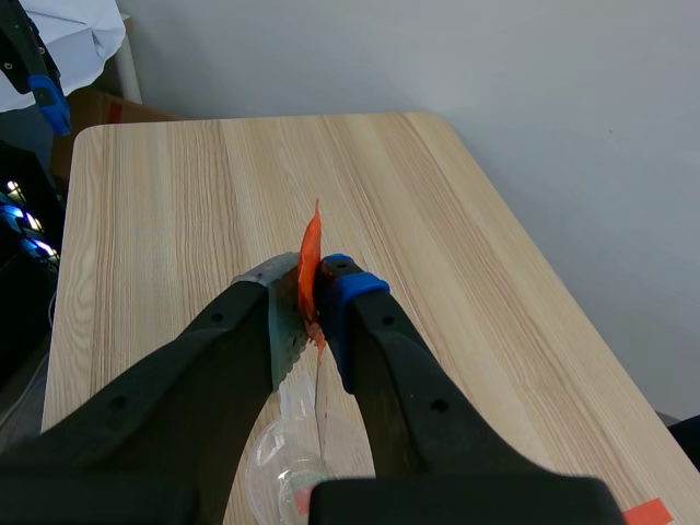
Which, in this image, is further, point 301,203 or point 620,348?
point 620,348

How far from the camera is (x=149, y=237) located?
0.512 metres

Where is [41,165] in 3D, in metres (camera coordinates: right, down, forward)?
(-0.703, -0.211, 0.940)

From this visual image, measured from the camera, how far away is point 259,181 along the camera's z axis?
23.74 inches

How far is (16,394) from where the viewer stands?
1.046 metres

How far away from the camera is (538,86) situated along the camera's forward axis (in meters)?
0.695

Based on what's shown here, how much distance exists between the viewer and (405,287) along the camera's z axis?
52.6cm

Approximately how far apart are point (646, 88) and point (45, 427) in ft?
2.861

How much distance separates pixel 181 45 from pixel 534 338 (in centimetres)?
81.1

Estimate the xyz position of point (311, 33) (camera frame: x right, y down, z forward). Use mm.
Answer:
(-79, -393, 734)

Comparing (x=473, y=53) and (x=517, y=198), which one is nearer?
(x=473, y=53)

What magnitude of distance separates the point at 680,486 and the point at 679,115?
544 mm

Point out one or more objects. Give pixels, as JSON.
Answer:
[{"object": "strip", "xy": [310, 266]}, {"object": "clear beaker", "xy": [284, 469]}]

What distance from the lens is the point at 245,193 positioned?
584mm

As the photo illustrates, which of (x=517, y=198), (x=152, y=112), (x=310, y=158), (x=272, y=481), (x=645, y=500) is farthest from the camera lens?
(x=152, y=112)

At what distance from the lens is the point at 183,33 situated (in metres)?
0.799

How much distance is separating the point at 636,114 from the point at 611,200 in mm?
170

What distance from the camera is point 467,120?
30.42 inches
